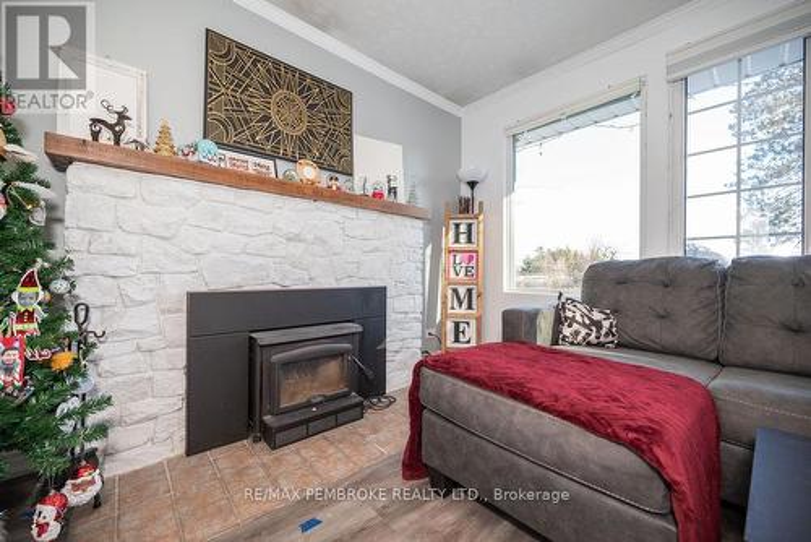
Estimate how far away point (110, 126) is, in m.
1.535
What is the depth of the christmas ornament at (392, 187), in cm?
273.6
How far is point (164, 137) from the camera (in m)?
1.636
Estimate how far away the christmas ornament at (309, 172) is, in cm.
218.6
